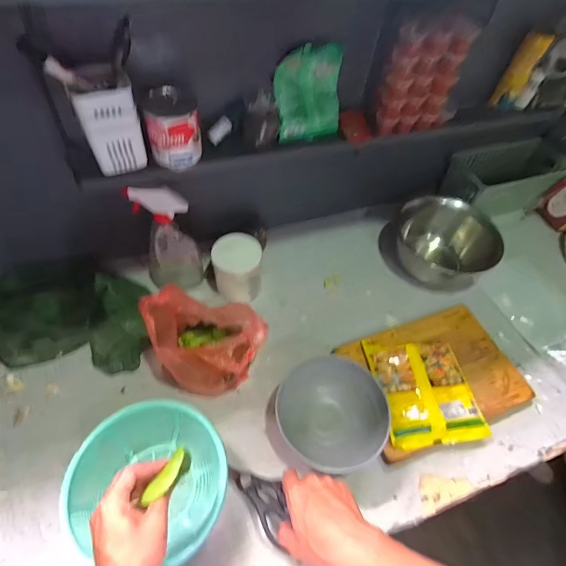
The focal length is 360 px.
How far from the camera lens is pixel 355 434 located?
0.537m

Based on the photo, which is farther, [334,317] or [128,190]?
[334,317]

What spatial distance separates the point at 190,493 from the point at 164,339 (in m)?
0.218

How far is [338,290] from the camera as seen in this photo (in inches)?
28.77

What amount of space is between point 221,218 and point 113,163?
32.9 centimetres

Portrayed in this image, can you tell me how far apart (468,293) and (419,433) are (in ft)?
1.074

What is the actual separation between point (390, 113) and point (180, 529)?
69.8 centimetres

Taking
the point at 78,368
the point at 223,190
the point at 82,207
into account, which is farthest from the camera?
the point at 223,190

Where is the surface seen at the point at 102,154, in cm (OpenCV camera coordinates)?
(-24.1, -17.2, 48.0)

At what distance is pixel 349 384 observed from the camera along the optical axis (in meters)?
0.555

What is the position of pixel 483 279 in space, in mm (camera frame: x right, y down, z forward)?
(410, -7, 736)

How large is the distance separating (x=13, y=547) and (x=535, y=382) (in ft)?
2.669

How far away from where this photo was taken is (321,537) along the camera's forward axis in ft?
1.192

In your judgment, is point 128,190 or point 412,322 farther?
point 412,322

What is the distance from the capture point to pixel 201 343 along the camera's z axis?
0.613m

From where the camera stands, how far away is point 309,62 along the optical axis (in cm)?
55.2

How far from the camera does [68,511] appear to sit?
423 mm

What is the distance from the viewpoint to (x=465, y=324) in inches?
26.40

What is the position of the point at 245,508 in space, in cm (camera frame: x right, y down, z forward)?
(-5.2, 31.4, 49.9)

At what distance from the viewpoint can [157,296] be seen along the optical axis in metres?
0.476

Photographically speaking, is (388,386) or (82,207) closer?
(388,386)

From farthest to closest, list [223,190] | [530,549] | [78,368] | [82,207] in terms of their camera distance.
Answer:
[530,549] > [223,190] > [82,207] > [78,368]

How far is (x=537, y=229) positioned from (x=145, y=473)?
929 millimetres
